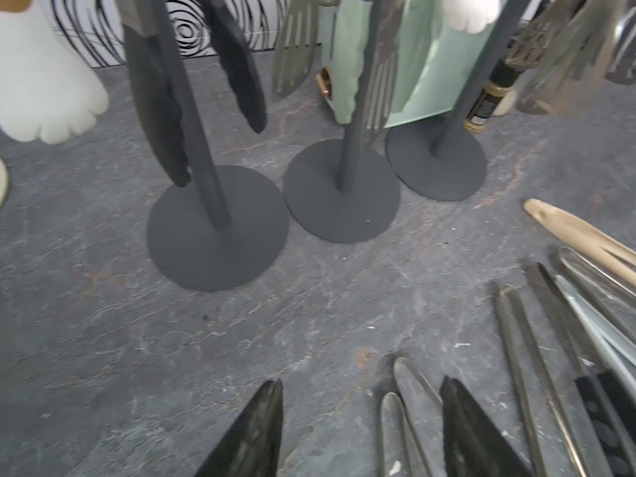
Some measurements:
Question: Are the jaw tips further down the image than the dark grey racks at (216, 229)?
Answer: yes

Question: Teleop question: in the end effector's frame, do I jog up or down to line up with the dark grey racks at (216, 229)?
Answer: down

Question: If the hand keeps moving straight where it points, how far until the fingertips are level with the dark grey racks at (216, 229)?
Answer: 23.8 centimetres

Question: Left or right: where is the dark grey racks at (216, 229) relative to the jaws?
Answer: left

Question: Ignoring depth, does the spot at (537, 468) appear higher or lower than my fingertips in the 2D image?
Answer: lower

